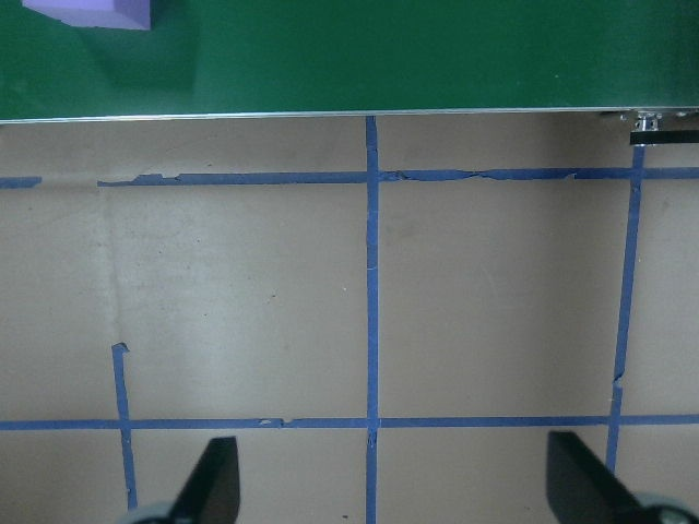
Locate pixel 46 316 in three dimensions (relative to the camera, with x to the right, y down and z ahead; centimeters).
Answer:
(-29.5, 5.3, 48.3)

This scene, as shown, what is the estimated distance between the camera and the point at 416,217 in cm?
46.4

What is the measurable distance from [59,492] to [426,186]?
1.587 ft

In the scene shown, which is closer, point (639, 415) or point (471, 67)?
point (471, 67)

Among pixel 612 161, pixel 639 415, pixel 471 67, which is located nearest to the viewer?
pixel 471 67

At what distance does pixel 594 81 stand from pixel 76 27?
1.262 ft

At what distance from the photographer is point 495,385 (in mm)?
494

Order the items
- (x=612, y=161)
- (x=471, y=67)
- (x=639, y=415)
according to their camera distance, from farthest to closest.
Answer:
(x=639, y=415) → (x=612, y=161) → (x=471, y=67)

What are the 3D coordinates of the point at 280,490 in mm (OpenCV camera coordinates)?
(-75, 235, 516)

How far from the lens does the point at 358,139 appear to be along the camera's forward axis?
17.79 inches

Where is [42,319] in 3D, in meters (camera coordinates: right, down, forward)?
(-0.299, 0.056, 0.483)

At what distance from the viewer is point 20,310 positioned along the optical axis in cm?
48.2

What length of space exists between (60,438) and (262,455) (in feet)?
0.67

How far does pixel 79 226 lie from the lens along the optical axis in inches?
18.39

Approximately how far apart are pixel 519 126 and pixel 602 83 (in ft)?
0.28

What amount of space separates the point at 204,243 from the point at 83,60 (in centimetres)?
17.5

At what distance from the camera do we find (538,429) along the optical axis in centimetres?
50.2

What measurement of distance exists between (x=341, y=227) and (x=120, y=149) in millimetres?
211

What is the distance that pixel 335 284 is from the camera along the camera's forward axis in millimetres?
476

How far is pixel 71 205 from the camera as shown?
18.25 inches

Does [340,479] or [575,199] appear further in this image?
[340,479]

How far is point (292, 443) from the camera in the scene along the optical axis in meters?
0.51

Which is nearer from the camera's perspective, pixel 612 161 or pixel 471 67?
pixel 471 67
